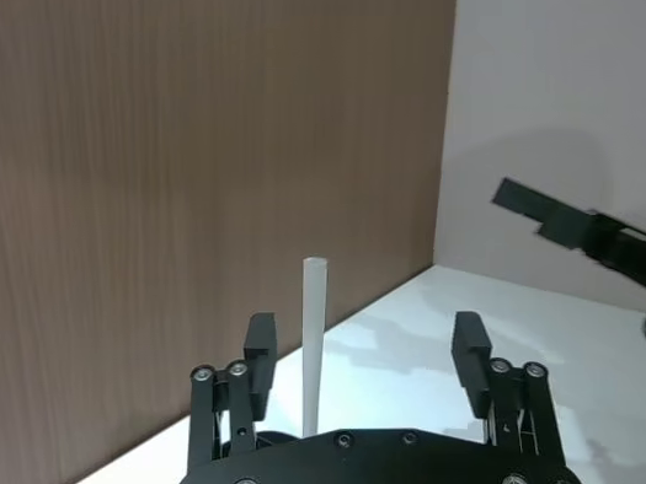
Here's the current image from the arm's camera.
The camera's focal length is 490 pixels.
Q1. For the log: distance between the spot at pixel (195, 106) and the spot at pixel (453, 200) (m)?
A1. 0.576

Q2. Please give distance of the spot at pixel (10, 258) from the spot at pixel (347, 347). Give it in m.
A2. 0.341

Q3. distance from camera to the spot at pixel (570, 308) (m)?
A3. 0.705

Q4. Is the spot at pixel (453, 200) nearer to the camera than the spot at pixel (195, 106), or the other way round?
A4. spot at pixel (195, 106)

Q5. How far is the spot at pixel (283, 43) from where the picture was taken (m)?
A5. 0.415

Q6. Please verify whether the lens is less than 0.4 m from the spot at pixel (10, 258).
A6. yes

Q7. need distance the spot at pixel (570, 308) to the spot at pixel (283, 43)
Give it in m.
A7. 0.566

Q8. How far away does the spot at pixel (347, 347) sit from the point where this was shot (m)?
A8. 0.533

